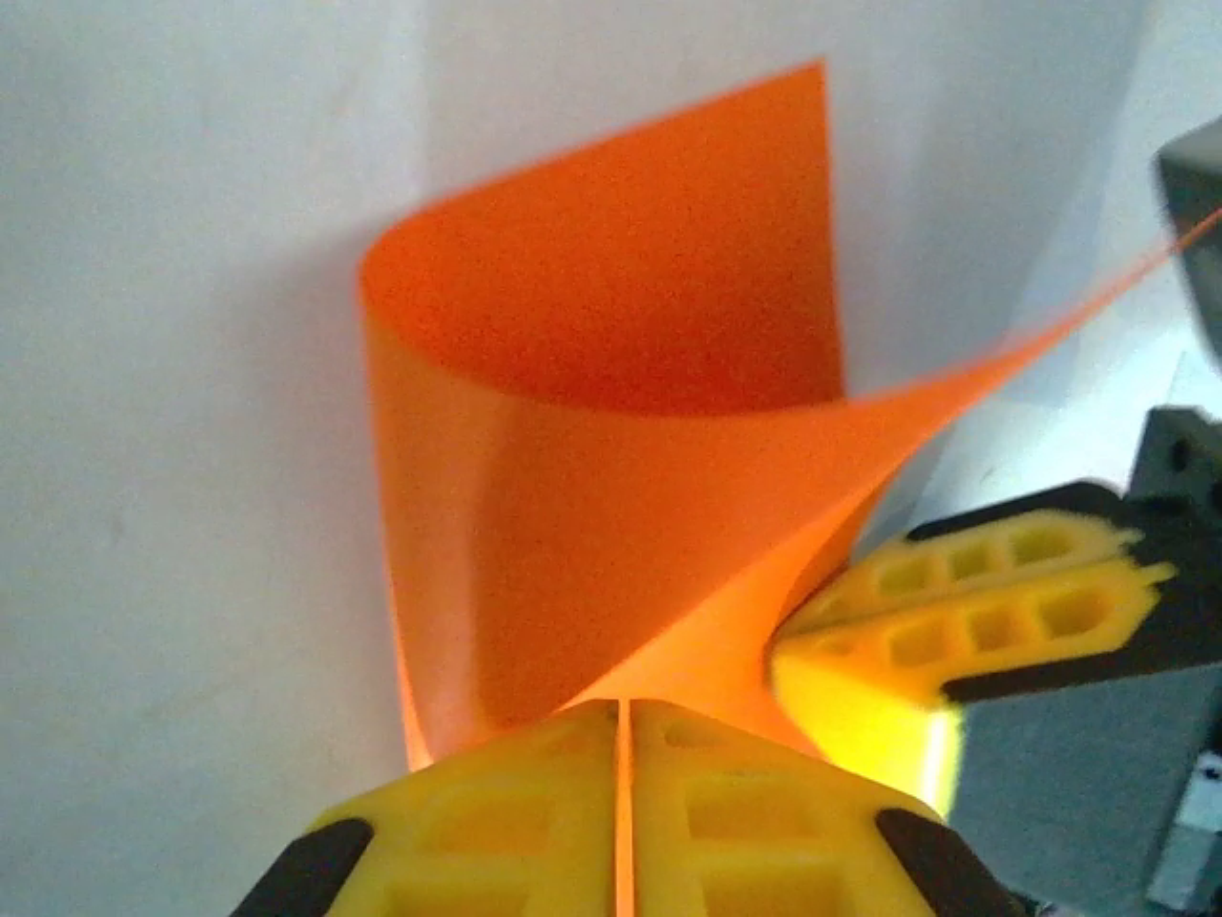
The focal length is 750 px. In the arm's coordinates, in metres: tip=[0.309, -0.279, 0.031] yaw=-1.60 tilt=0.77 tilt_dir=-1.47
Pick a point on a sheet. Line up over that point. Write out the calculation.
Sheet: pixel (611, 383)
Going straight down, the gripper lands at: (542, 679)
Error right in the image ~ 0.013 m
Error up in the image ~ 0.040 m
Image right, in the arm's axes = (cos(yaw), sin(yaw)) = (cos(-1.60), sin(-1.60)) = (-0.029, -1.000)
Image up, in the arm's axes = (-sin(yaw), cos(yaw)) = (1.000, -0.029)
Move = error right * image right + error up * image up = 0.013 * (-0.029, -1.000) + 0.040 * (1.000, -0.029) = (0.040, -0.014) m
Target = tip + move = (0.309, -0.279) + (0.040, -0.014) = (0.349, -0.293) m
Length of the move = sqrt(0.040**2 + (-0.014)**2) = 0.042 m
Lined up to begin with (within 0.02 m)? 0.042 >= 0.02, so no
